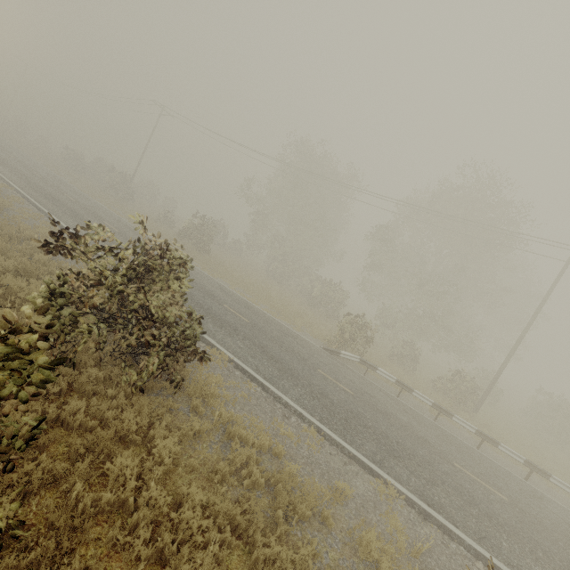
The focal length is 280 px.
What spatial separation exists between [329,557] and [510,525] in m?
6.93

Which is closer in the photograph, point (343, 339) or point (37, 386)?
point (37, 386)

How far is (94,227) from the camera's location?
5.86 m

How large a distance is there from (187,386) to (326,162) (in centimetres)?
2968

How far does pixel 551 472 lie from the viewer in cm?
1548

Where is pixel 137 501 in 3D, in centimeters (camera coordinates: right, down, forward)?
(-232, 342, 449)

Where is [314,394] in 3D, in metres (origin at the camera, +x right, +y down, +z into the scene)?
(1.08, 3.95, 10.32)

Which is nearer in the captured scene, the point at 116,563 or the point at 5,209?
the point at 116,563

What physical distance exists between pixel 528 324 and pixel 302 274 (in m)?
21.2

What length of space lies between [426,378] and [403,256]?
11836 millimetres

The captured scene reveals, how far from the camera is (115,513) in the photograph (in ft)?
14.3

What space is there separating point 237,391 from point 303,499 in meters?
3.57

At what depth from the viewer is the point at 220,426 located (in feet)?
22.6

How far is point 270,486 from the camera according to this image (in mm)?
5945

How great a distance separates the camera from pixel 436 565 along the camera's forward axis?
6.07m

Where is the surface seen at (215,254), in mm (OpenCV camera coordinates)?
(-6929, -3084, 28609)

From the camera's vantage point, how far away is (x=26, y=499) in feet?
13.1

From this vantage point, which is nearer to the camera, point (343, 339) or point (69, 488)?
point (69, 488)

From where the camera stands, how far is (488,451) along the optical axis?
13.9 metres

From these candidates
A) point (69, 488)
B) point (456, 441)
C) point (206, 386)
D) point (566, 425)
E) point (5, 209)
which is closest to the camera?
point (69, 488)

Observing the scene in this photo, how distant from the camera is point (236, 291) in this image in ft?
65.3

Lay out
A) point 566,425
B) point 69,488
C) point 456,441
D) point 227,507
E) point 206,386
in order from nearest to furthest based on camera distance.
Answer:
point 69,488
point 227,507
point 206,386
point 456,441
point 566,425
